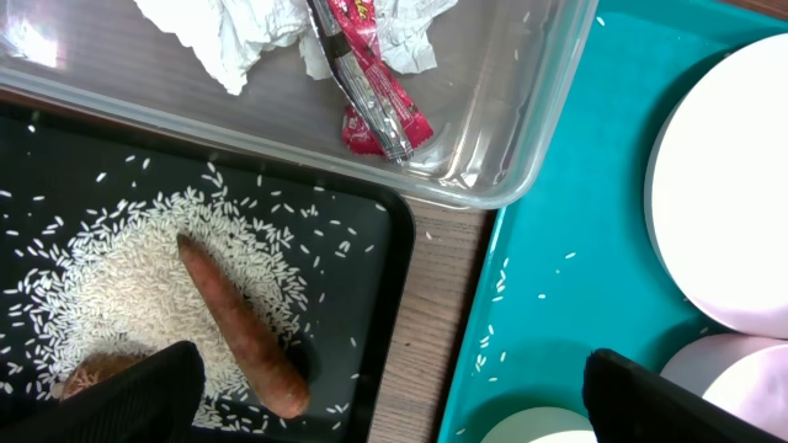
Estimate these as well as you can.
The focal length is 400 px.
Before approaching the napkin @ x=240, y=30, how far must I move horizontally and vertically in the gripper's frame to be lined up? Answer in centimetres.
Left 7.5 cm, up 7.1 cm
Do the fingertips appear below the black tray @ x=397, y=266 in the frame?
Yes
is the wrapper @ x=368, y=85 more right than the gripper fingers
No
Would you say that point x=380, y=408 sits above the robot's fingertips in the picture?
No
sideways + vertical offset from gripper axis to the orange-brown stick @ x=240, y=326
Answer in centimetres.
Left 8.9 cm, down 8.3 cm
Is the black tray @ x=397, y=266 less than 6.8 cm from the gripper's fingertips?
No
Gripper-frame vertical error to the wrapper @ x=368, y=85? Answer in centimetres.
Up 4.7 cm
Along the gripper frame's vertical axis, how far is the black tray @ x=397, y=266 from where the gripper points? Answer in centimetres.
Down 6.4 cm
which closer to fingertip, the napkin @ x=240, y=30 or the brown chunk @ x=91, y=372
The napkin
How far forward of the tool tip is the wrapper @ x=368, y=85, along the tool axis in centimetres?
13.4 cm
